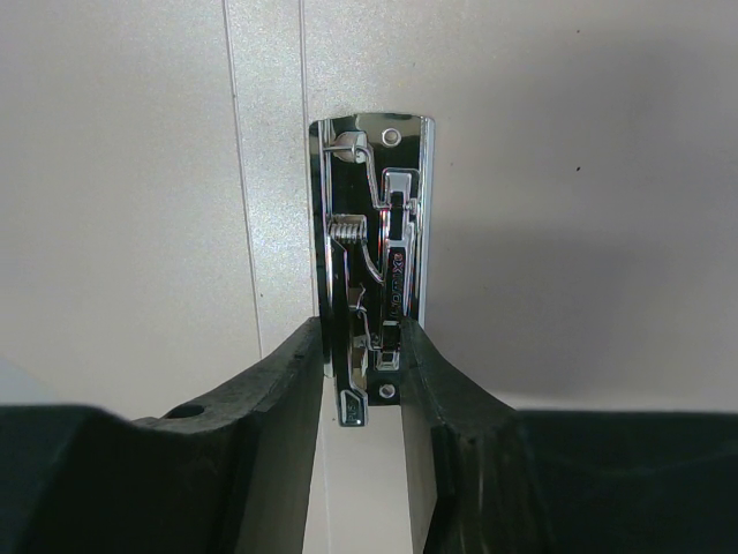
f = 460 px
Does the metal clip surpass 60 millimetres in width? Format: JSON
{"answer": false}
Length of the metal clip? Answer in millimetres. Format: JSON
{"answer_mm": 91}
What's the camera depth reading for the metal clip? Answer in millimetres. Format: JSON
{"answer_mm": 126}
